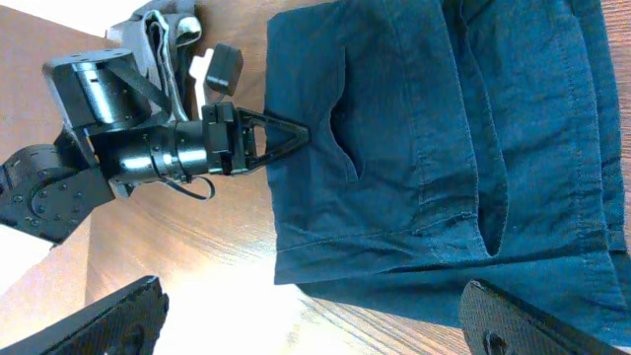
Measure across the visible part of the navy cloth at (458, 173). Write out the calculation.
True size: about 30.7 cm
Edge pixels: (268, 173), (620, 173)
Size in the image = 620 - 268 = 352 px
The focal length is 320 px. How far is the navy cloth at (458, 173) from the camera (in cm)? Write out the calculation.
Depth = focal length * true size / size in the image = 320 * 30.7 / 352 = 27.9 cm
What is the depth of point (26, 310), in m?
0.804
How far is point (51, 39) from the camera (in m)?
0.762
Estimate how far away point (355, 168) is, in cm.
32.0
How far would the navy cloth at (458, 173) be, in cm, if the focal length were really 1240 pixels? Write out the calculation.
Depth = focal length * true size / size in the image = 1240 * 30.7 / 352 = 108.1 cm
